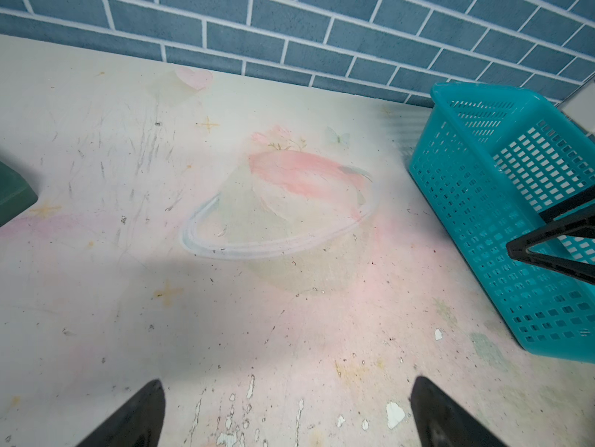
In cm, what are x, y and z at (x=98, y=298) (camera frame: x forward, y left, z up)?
(20.0, 16.9, -5.9)

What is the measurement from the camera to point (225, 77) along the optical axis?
1.310 ft

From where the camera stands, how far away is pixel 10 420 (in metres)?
0.148

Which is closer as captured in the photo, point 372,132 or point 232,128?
point 232,128

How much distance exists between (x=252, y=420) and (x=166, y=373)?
7.8cm

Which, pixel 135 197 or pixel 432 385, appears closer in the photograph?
pixel 432 385

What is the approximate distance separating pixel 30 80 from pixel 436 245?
0.539 meters

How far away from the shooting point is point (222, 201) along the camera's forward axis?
28.5 cm

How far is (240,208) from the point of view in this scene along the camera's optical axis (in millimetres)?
287

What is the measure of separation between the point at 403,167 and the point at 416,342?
25.6 cm

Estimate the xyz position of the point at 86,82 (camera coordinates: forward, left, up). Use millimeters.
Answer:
(315, 265, 164)

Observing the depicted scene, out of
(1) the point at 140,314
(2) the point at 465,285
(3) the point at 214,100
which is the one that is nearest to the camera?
(1) the point at 140,314

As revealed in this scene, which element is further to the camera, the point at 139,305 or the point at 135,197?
the point at 135,197

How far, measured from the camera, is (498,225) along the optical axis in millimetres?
278

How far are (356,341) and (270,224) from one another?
0.487 ft

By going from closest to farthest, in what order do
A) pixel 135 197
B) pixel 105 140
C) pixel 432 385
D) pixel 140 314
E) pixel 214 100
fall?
pixel 432 385 < pixel 140 314 < pixel 135 197 < pixel 105 140 < pixel 214 100

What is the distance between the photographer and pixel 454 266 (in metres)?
0.341

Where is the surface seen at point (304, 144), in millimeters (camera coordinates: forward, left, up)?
(376, -8, 105)

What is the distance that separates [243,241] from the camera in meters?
0.267

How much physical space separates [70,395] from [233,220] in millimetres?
186

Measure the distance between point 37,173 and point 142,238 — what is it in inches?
4.79

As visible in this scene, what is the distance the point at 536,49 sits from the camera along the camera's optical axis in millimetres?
526

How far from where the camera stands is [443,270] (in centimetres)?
33.2
